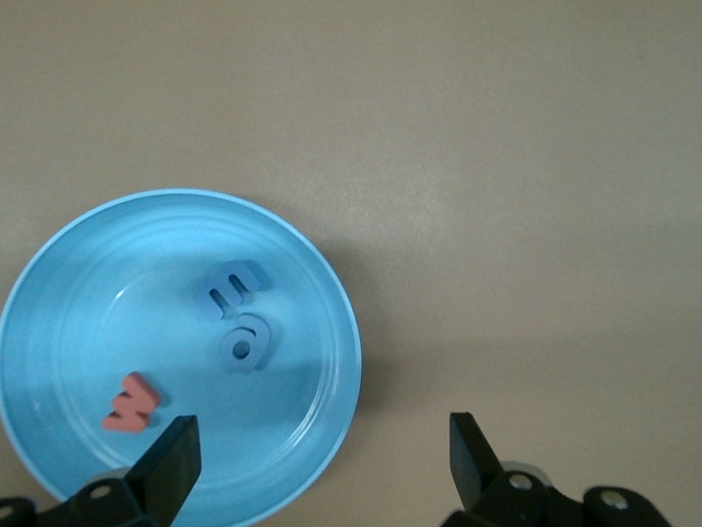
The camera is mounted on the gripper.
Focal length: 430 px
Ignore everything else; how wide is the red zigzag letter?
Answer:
2.3 centimetres
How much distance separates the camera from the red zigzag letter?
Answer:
24.7 centimetres
